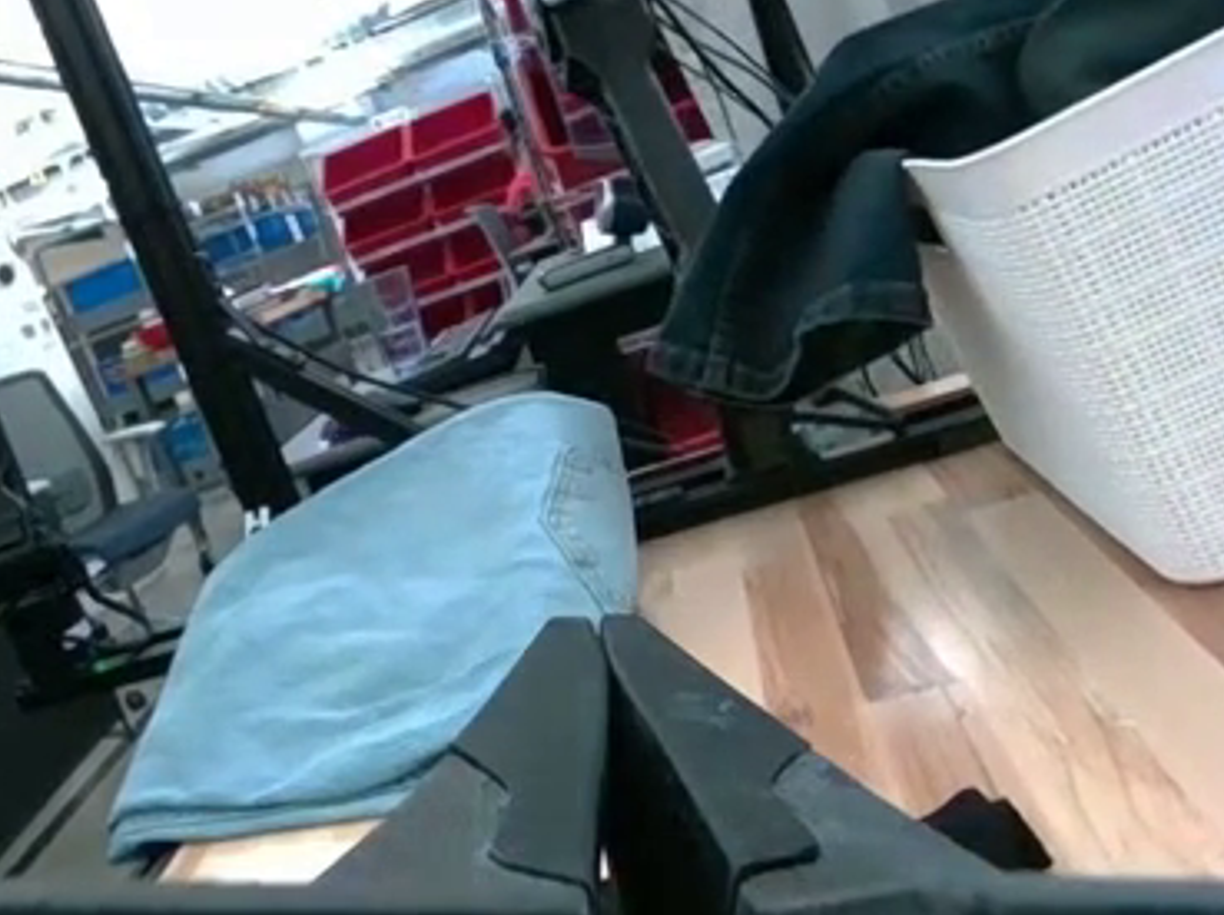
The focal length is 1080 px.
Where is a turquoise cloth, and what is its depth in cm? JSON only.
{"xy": [373, 611], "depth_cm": 66.1}
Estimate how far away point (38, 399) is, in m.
3.534
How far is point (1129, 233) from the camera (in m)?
0.421
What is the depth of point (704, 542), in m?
0.746
